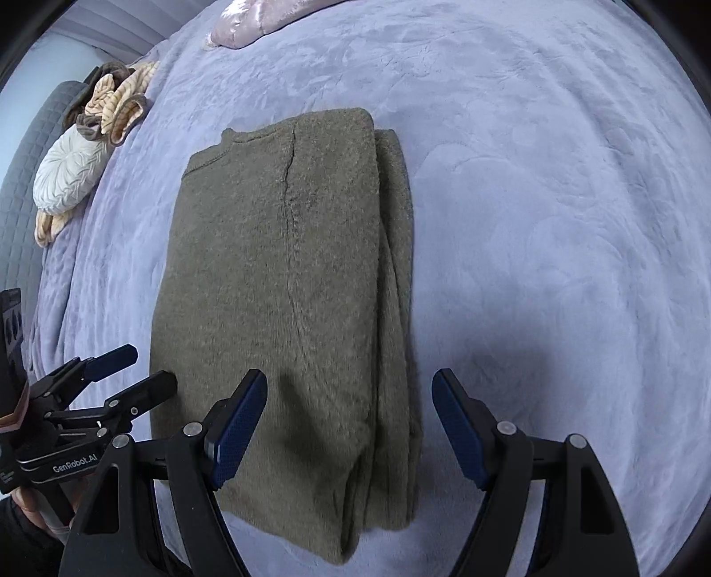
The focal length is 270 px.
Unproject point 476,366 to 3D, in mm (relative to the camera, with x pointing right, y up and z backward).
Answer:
(67, -33, -129)

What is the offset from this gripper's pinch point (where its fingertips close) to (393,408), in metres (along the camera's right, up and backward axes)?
(0.022, -0.017, -0.002)

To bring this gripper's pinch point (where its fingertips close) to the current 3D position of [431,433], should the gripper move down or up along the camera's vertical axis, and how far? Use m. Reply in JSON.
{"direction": "down", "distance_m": 0.036}

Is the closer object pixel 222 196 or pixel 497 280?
pixel 497 280

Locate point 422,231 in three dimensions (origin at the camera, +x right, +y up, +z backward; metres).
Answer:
(0.041, 0.040, -0.144)

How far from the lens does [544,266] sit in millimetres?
119

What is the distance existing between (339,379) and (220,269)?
101 millimetres

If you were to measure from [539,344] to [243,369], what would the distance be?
0.527ft

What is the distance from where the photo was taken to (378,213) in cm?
12.7

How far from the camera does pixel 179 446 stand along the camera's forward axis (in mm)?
63

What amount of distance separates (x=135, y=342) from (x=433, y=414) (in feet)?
1.08

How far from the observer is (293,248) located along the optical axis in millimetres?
136

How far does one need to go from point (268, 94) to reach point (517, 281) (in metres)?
0.27

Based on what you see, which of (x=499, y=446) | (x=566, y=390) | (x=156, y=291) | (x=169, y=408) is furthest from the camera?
(x=156, y=291)

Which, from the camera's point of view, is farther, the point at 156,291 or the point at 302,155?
the point at 156,291

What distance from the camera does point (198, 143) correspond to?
0.787 feet

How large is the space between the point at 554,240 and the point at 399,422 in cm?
13.2

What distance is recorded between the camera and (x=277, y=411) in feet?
0.42

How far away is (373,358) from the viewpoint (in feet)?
0.41

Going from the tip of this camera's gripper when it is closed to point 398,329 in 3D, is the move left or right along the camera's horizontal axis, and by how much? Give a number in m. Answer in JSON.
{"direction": "right", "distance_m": 0.024}

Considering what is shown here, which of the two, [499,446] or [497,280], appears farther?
[497,280]

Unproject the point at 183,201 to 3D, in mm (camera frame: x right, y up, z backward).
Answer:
(-145, 90, -196)

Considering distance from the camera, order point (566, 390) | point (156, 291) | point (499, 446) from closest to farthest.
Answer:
point (499, 446) → point (566, 390) → point (156, 291)

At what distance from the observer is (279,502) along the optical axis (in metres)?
0.12

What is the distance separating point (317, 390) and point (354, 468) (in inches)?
1.85

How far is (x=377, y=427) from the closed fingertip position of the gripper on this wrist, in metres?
0.03

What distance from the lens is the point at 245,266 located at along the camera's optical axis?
5.86 inches
